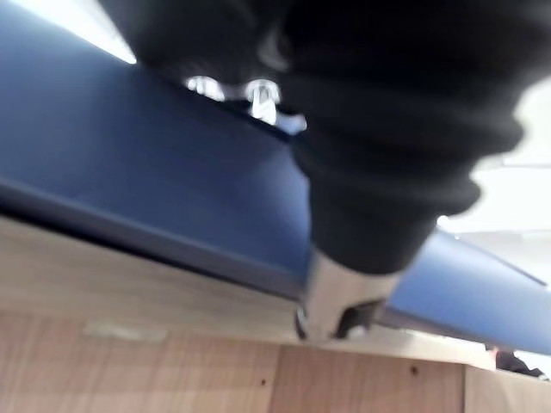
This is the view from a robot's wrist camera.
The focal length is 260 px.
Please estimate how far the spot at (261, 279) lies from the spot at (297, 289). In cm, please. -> 1.2 cm
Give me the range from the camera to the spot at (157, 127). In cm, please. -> 6.3 cm
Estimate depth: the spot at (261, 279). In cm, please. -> 7.0 cm
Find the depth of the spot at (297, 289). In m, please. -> 0.076 m
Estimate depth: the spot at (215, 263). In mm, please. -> 64 mm
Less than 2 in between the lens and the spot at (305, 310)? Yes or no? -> No
